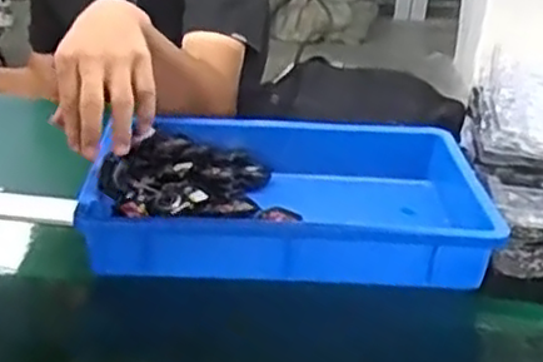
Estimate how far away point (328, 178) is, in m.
0.802
